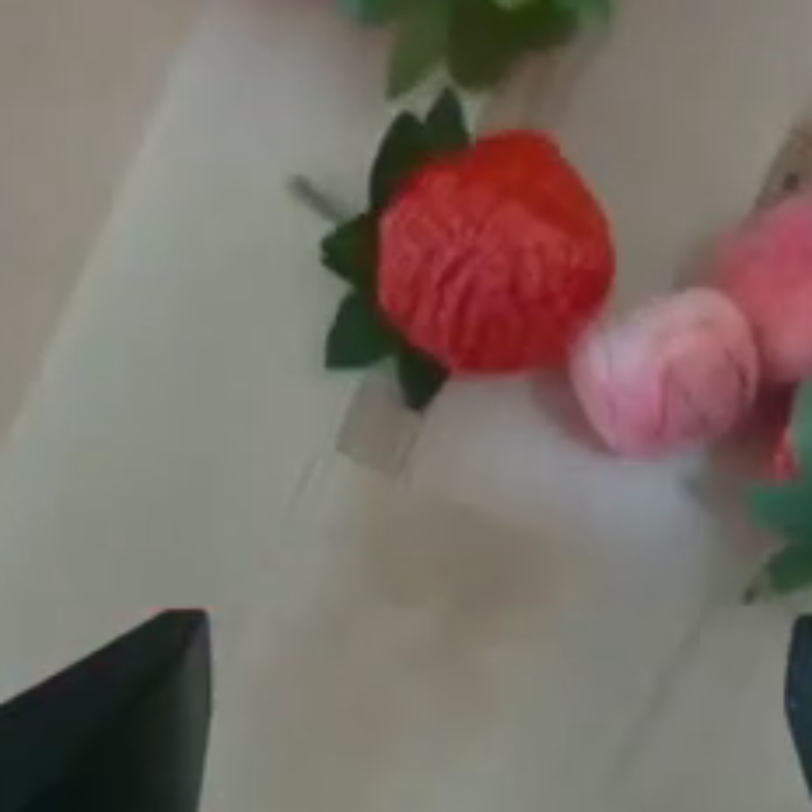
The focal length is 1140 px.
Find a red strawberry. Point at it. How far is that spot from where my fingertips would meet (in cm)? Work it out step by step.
Where the fingertips would meet: pixel (506, 661), depth ~ 11.0 cm
Red strawberry: pixel (484, 250), depth ~ 14.3 cm
Forward = object depth - fingertip depth = 14.3 - 11.0 = 3.3 cm
Right of the fingertips ~ 0.0 cm
Down from the fingertips ~ -4.6 cm
Distance = sqrt(forward**2 + right**2 + down**2) = sqrt(3.3**2 + 0.0**2 + (-4.6)**2) = 5.7 cm
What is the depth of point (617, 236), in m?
0.17
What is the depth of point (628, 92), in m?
0.17
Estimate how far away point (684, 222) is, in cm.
17.2
